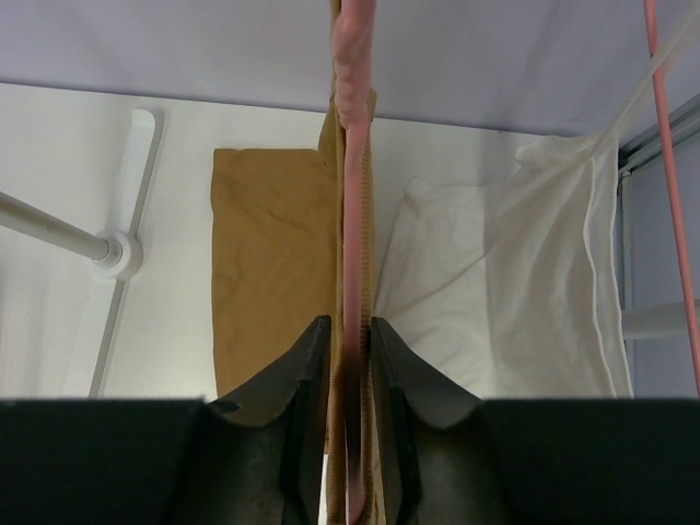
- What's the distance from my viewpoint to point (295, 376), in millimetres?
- ~90 millimetres.
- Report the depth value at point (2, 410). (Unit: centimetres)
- ~3.3 centimetres.
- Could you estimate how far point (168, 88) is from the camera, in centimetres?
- ~53.0 centimetres.
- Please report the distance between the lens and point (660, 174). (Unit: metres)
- ~0.528 metres.
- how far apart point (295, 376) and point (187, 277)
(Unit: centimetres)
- ~45.9 centimetres.
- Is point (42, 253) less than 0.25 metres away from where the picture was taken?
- Nope.
